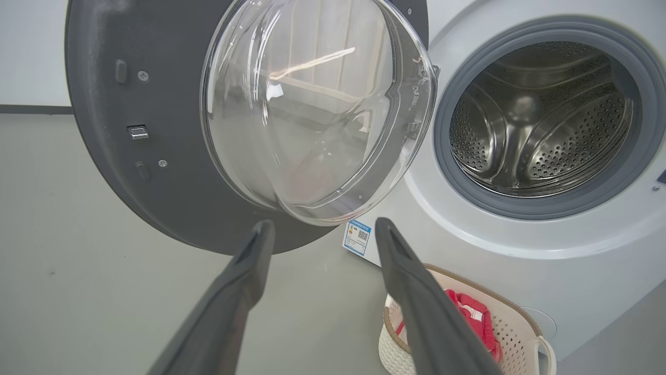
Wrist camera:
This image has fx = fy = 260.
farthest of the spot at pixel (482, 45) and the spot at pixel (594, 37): The spot at pixel (482, 45)
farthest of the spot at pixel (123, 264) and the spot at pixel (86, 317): The spot at pixel (123, 264)
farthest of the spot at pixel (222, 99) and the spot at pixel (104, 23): The spot at pixel (222, 99)
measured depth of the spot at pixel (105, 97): 175mm
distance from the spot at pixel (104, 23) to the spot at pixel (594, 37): 538mm
